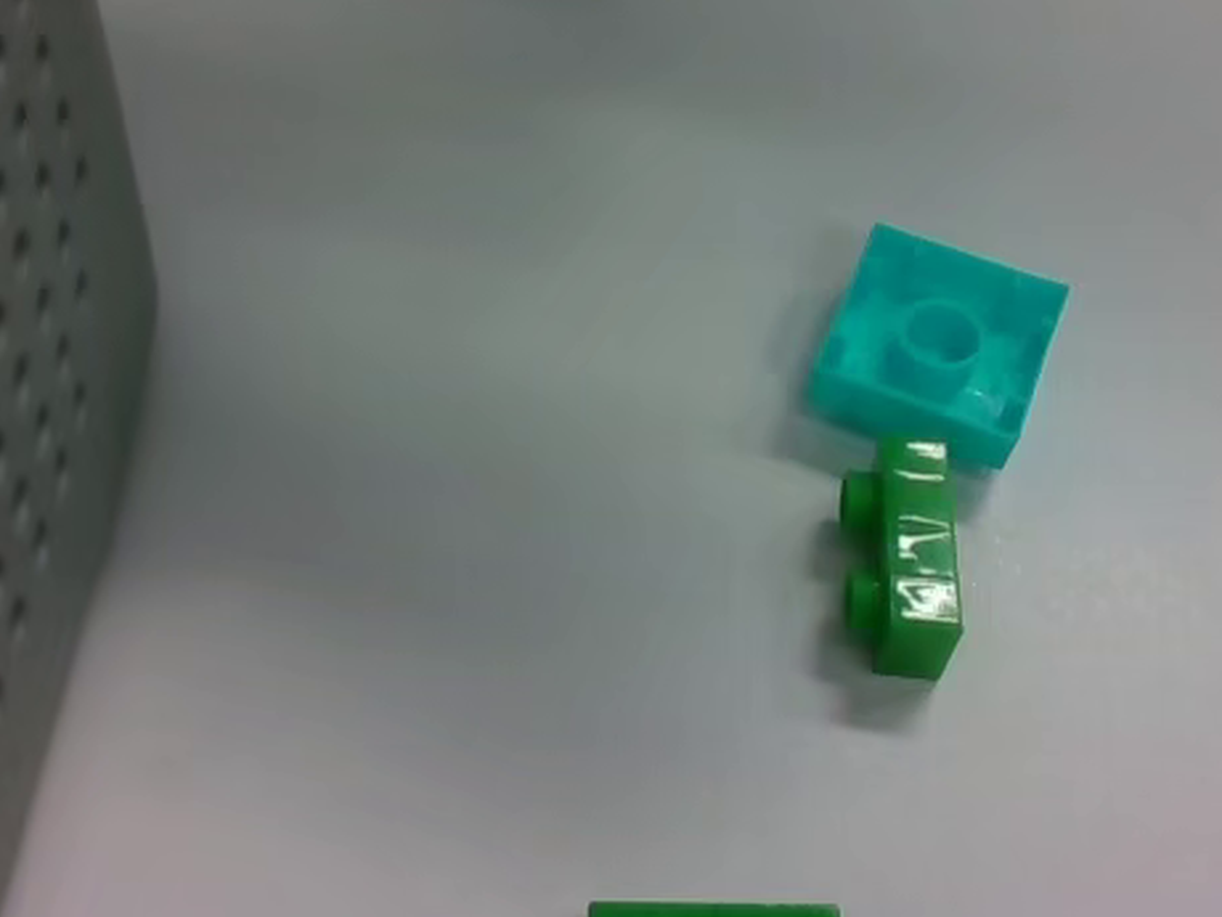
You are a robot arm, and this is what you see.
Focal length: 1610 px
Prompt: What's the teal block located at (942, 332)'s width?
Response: 31 mm.

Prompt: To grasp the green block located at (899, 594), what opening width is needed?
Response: 13 mm.

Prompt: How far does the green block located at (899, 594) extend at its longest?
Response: 33 mm.

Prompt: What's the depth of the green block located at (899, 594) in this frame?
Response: 220 mm.

